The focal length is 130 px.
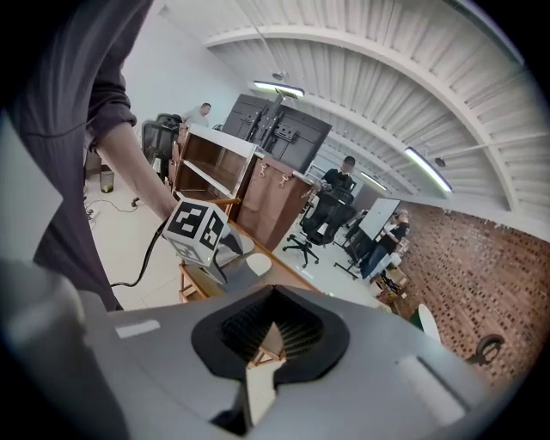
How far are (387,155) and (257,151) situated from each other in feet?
13.196

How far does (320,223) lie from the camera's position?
159.4 cm

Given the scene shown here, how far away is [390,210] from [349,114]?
210.4 cm

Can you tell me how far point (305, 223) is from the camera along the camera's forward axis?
66.05 inches

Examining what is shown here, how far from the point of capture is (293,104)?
286.8 centimetres

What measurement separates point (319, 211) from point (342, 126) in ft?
9.838

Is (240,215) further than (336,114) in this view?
No

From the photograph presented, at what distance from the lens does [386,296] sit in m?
1.834

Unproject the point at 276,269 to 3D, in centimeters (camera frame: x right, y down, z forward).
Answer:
(0.2, 22.8, 58.2)

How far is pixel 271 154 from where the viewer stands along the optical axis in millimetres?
1272

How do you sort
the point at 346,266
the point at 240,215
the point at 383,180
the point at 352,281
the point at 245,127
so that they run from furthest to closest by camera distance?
the point at 383,180, the point at 346,266, the point at 352,281, the point at 245,127, the point at 240,215

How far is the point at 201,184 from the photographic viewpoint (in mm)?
1256

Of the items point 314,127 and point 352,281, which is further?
point 352,281

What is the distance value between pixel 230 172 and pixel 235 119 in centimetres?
73.1

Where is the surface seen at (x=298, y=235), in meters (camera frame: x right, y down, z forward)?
(0.441, 0.299, 2.468)

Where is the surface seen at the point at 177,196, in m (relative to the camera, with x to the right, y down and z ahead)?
(-0.944, -0.232, 1.064)

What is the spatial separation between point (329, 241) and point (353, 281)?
3.931 feet

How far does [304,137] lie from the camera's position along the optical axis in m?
1.141

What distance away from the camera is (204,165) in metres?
1.057

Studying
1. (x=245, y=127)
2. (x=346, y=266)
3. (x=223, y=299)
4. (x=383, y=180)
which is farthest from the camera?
(x=383, y=180)

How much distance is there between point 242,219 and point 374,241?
267.2 cm

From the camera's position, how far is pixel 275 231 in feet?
2.296

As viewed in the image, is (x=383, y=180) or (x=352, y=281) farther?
(x=383, y=180)
